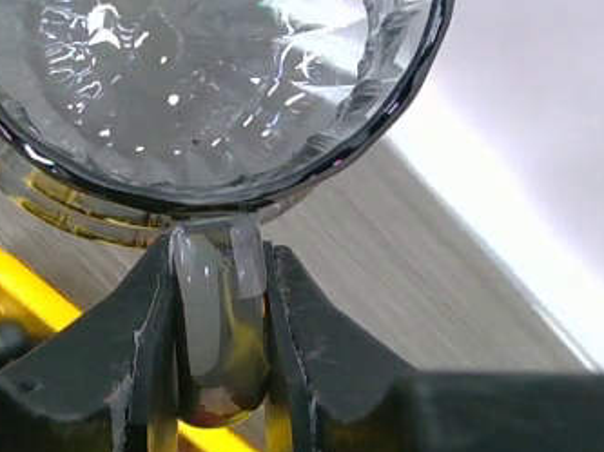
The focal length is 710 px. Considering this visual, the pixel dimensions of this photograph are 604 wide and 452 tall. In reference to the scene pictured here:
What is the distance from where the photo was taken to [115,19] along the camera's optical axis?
0.566ft

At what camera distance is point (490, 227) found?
0.427m

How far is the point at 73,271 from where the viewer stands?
346mm

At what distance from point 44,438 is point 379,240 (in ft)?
1.190

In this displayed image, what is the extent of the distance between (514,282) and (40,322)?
0.269 metres

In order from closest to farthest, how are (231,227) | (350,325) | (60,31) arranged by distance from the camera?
(350,325) → (231,227) → (60,31)

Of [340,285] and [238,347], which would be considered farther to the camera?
[340,285]

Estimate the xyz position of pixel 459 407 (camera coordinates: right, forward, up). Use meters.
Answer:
(0.007, 0.035, -0.009)

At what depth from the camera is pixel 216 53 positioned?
177mm

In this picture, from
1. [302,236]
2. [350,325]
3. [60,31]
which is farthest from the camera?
[302,236]

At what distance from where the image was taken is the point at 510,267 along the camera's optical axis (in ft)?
1.407

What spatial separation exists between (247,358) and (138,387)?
41 mm

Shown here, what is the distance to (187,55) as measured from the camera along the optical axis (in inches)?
6.94

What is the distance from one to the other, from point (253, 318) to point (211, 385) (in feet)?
0.041

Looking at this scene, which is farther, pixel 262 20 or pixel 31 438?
pixel 262 20

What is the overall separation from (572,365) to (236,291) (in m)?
0.364

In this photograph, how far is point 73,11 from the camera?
16.8cm

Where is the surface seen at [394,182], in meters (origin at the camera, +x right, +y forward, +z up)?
(0.052, 0.408, 0.025)

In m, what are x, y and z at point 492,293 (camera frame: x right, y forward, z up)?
(0.108, 0.420, -0.038)

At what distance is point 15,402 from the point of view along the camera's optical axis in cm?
3.8

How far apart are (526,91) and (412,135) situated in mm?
81

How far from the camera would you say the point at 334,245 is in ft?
1.287

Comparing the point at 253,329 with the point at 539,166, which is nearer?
the point at 253,329
